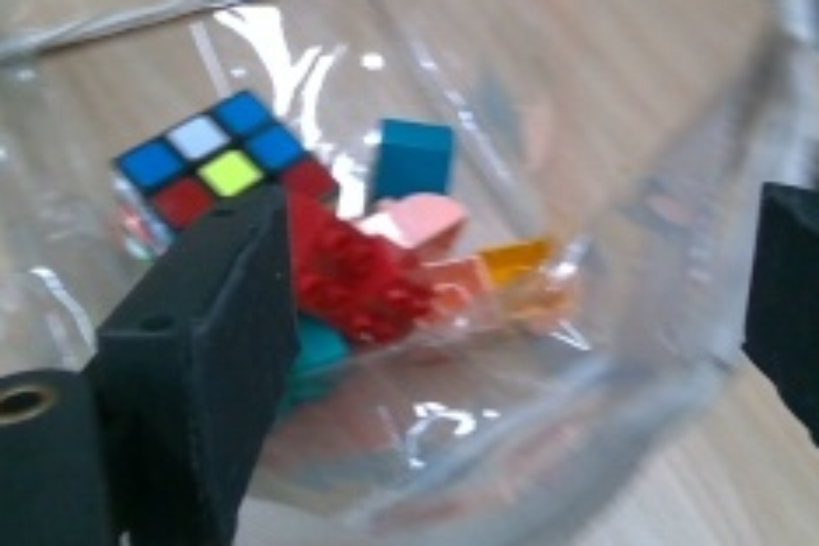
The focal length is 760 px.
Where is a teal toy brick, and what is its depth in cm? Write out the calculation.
Location: (414, 155)
Edge pixels: (374, 159), (451, 168)
Size in the image = sqrt((451 - 374)^2 + (168 - 159)^2) = 78 px
Real size: about 3.1 cm
Distance from the camera = focal length * real size / size in the image = 760 * 3.1 / 78 = 30.2 cm
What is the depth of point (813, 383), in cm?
8.2
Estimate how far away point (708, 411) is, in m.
0.317
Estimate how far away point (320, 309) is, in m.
0.248
